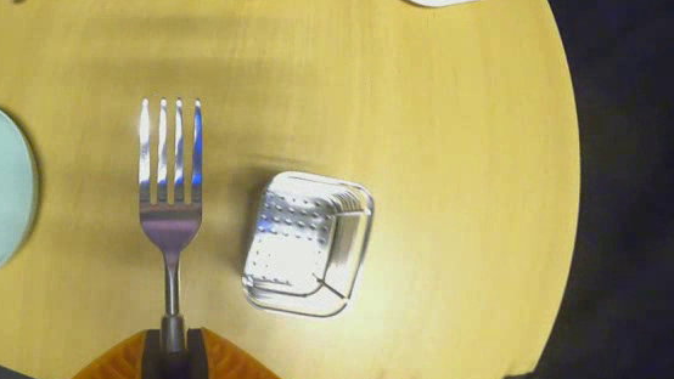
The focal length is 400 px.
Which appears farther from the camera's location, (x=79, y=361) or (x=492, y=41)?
(x=492, y=41)

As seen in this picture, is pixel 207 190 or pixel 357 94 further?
pixel 357 94

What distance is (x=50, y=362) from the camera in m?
0.280

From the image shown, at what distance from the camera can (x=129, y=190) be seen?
322mm

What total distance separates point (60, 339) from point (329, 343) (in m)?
0.256

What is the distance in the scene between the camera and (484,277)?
1.252 feet

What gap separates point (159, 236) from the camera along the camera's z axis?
133mm

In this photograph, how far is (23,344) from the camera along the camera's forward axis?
275mm

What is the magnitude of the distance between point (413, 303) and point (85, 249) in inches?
12.25

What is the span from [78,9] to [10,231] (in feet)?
0.966

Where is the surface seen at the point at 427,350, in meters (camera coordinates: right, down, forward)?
(0.103, 0.174, 0.358)

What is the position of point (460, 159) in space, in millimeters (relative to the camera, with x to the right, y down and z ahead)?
(128, -32, 391)

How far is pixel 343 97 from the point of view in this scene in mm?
375

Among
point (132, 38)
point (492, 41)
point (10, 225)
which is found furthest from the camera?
point (492, 41)

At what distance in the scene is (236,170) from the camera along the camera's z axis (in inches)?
13.60

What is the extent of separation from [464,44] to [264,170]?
28.4 centimetres

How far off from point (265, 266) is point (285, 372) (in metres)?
0.117

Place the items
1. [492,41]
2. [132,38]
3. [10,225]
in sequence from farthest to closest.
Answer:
[492,41], [132,38], [10,225]

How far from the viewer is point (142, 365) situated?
0.100 m

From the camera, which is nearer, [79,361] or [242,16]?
[79,361]

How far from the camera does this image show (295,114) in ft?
1.192

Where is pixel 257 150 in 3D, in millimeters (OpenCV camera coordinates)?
(-71, -41, 351)

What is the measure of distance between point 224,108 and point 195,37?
0.096 metres
